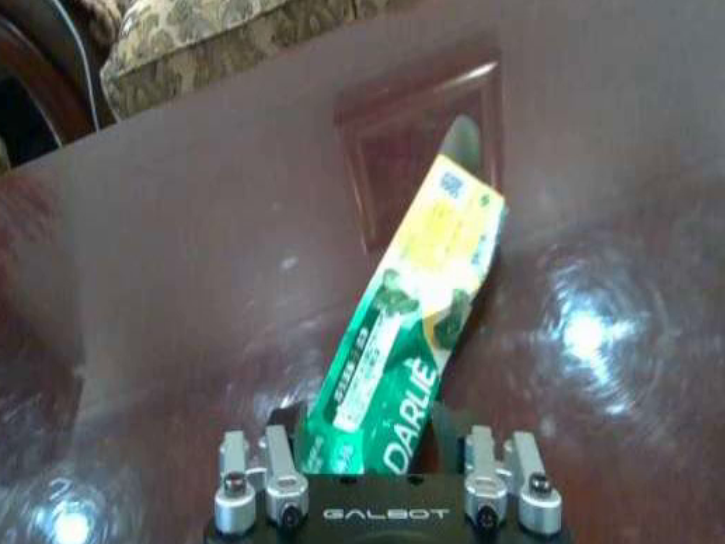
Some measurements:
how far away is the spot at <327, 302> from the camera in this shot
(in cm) Its depth is about 34.3 cm.
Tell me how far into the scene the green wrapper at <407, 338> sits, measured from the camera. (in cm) I'd say 27.1 cm.
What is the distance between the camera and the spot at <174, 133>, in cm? The camera is 53.2 cm from the spot at <174, 133>.
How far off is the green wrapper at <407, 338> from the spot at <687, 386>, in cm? Just about 15.3 cm.
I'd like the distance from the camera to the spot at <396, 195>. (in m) Around 0.390 m.
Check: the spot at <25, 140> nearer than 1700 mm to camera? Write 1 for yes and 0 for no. 1
